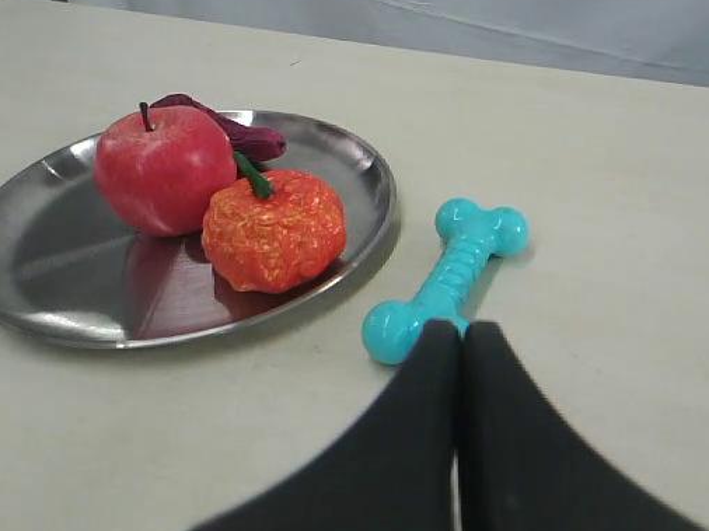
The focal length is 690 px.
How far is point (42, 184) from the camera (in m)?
0.459
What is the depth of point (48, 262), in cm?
40.1
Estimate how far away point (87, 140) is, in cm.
49.6
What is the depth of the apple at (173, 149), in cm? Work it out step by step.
True span ≈ 7.7 cm
Edges: (123, 220), (201, 111)
Span in the image = √((201 − 123)² + (220 − 111)²) = 134 px
Distance = focal length × true span / span in the image = 690 × 7.7 / 134 = 39.6 cm
